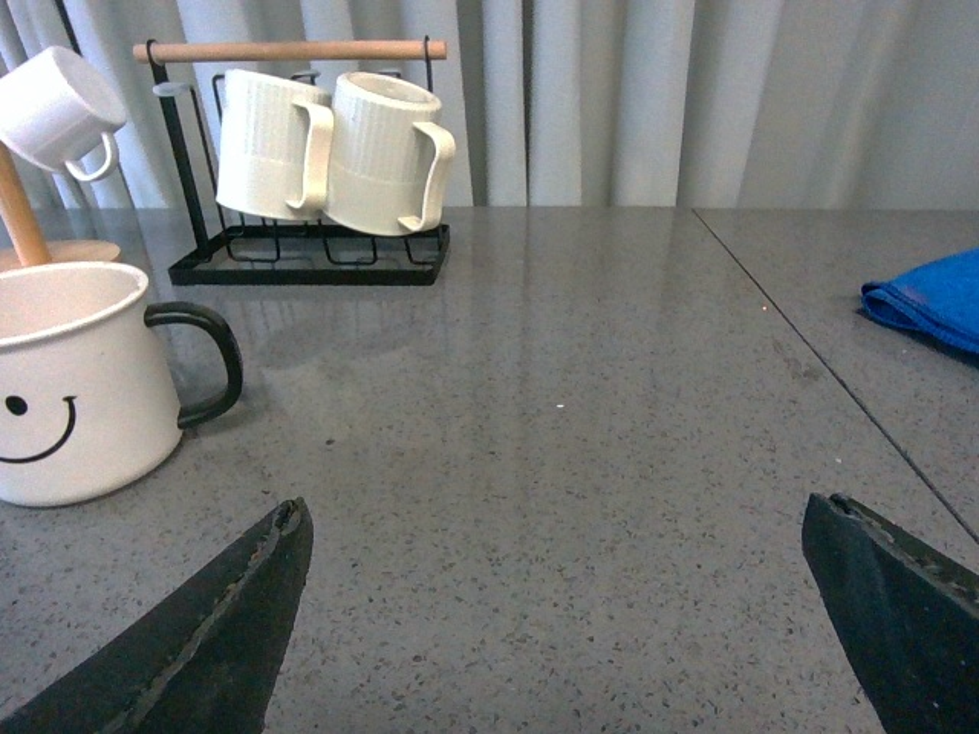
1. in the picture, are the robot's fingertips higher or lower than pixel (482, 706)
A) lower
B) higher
B
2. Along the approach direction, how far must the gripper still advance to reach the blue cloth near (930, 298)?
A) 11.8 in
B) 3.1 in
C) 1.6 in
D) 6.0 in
A
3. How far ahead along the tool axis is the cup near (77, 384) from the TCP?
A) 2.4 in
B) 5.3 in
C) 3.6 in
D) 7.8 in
B
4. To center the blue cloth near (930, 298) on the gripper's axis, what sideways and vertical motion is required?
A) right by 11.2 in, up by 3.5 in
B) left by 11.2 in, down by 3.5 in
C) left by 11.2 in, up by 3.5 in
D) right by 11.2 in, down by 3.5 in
D
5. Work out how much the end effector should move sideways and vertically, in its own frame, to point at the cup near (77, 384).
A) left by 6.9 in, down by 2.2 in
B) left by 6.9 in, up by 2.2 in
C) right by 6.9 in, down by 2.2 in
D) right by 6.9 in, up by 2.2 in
A
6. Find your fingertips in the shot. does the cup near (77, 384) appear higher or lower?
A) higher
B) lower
A
